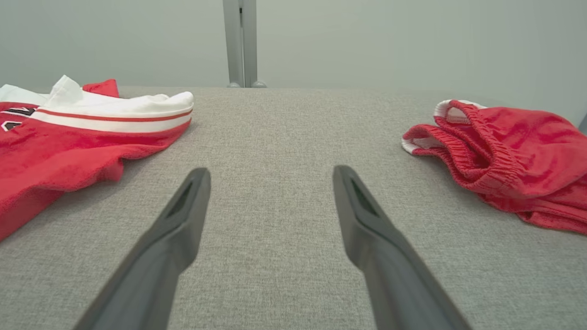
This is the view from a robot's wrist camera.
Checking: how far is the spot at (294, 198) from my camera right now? about 251 millimeters
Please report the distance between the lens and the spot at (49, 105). about 251 millimeters
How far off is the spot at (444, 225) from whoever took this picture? about 245 millimeters
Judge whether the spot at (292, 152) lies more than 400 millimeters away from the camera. no
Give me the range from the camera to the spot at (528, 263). about 225 millimeters
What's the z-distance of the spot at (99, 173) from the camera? about 233 millimeters
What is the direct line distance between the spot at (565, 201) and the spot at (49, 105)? about 427 millimeters
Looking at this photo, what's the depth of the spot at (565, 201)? about 246 millimeters
